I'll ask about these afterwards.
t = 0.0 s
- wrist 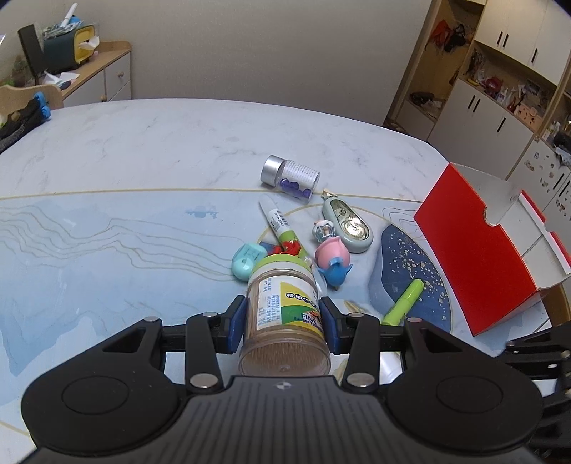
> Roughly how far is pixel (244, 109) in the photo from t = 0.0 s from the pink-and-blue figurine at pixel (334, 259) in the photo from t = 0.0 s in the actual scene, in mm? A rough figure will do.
approx. 398 millimetres
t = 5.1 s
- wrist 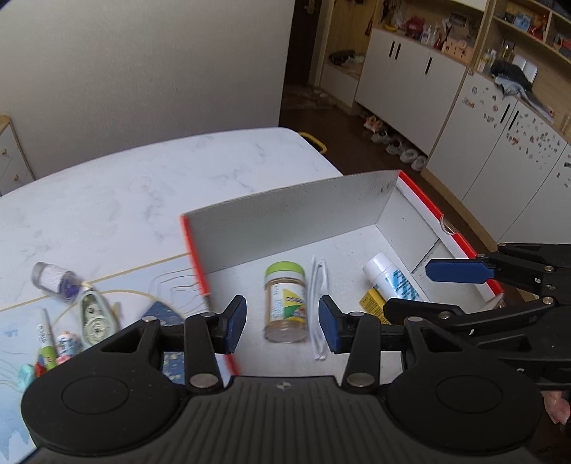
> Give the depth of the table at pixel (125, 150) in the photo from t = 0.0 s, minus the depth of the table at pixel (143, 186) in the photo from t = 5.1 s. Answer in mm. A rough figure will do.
-61 millimetres
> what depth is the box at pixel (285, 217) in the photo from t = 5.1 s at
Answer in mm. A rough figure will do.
approx. 301 millimetres
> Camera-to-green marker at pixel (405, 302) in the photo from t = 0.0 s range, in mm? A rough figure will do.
approx. 251 millimetres
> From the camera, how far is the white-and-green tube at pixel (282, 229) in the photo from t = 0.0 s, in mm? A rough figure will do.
approx. 280 millimetres
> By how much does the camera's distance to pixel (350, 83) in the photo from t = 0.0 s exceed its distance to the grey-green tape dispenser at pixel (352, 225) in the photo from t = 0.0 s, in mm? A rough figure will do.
approx. 790 millimetres
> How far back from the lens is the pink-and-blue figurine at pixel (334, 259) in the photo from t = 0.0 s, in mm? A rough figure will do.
approx. 243 millimetres
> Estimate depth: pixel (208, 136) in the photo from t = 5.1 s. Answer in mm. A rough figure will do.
approx. 513 millimetres
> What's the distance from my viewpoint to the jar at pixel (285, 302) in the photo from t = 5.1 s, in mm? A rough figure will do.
approx. 256 millimetres
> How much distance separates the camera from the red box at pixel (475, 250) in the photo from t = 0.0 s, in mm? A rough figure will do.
approx. 265 millimetres
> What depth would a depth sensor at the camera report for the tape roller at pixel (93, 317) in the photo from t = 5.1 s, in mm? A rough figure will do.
approx. 240 millimetres
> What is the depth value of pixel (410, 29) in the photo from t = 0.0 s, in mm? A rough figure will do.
approx. 875 millimetres
